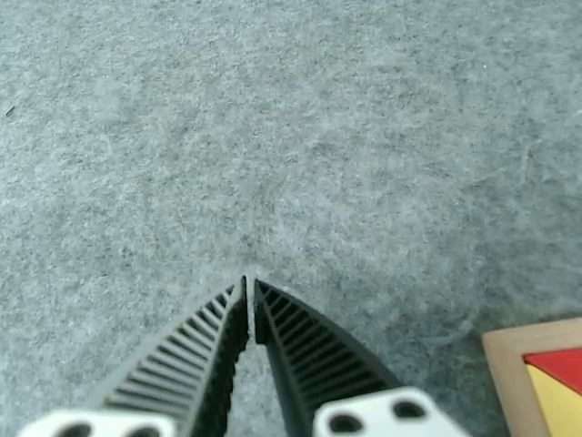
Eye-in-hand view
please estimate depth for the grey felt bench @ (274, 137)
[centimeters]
About 20.3 centimeters from the camera.
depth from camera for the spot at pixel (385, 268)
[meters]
Its depth is about 0.162 meters.
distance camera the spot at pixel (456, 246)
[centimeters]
It's roughly 15.9 centimeters from the lens.
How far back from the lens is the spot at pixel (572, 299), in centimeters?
Roughly 14.2 centimeters from the viewpoint.
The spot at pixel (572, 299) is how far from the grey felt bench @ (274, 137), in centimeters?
It's about 14.0 centimeters.
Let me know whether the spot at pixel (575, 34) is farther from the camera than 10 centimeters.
Yes
